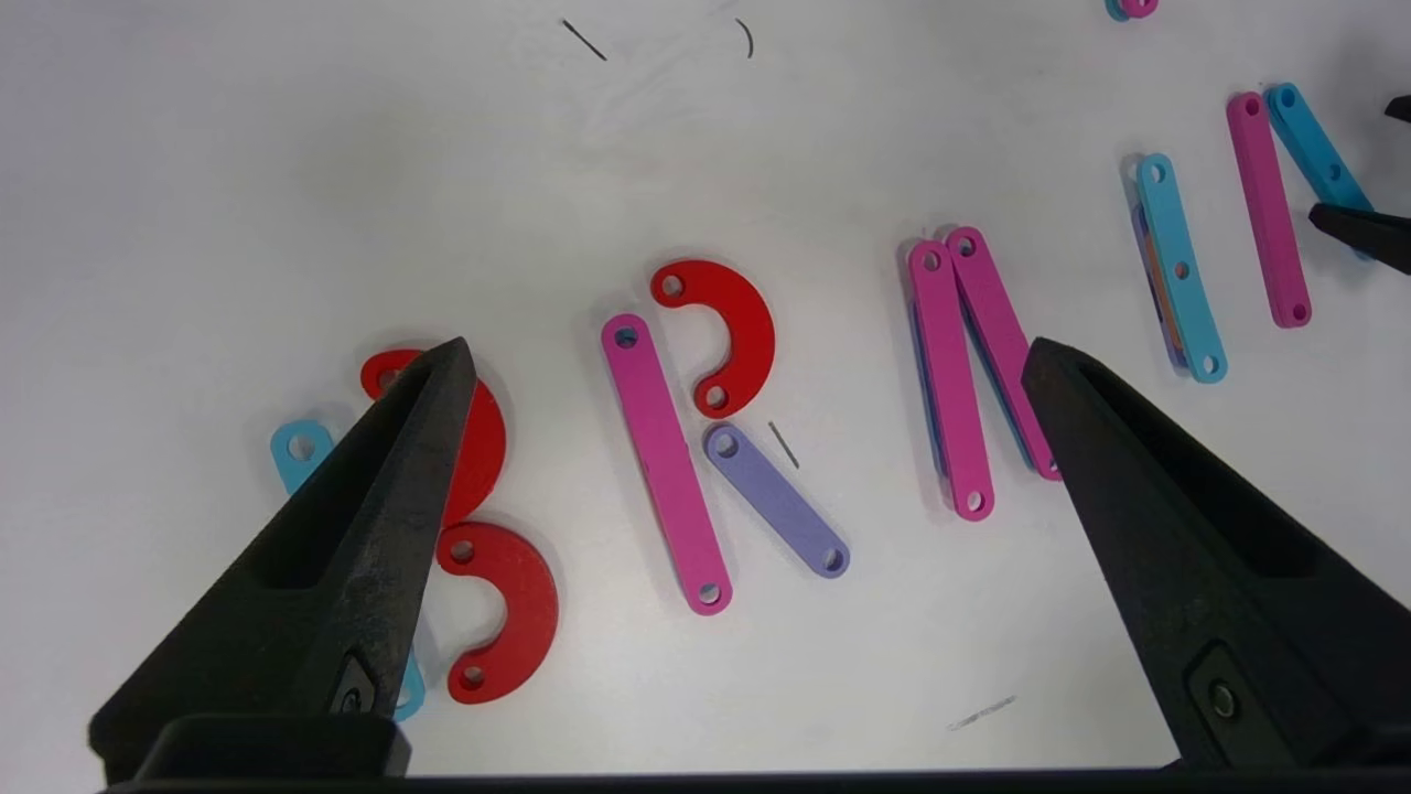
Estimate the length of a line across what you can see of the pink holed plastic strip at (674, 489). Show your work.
Physical size ≈ 13.1 cm
Endpoints: (617, 315), (715, 613)
Apparent size = √((715 - 617)² + (613 - 315)²) = 314 px
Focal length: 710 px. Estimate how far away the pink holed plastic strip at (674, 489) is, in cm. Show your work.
Distance = focal length · physical size / apparent size = 710 · 13.1 / 314 = 29.6 cm
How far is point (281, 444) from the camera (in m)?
0.257
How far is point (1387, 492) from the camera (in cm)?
40.2
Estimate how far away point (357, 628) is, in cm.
7.8
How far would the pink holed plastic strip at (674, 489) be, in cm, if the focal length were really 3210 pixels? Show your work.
Distance = focal length · physical size / apparent size = 3210 · 13.1 / 314 = 133.9 cm
